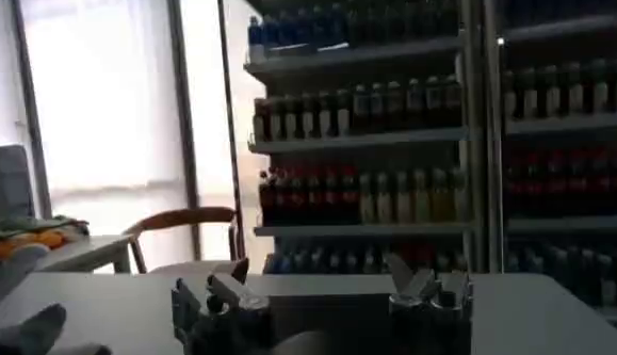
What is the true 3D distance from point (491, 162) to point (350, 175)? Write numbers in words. Fifty-two centimetres.
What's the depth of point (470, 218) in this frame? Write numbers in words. One hundred thirty-four centimetres.
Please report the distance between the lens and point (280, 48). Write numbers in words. One hundred fifty-two centimetres.
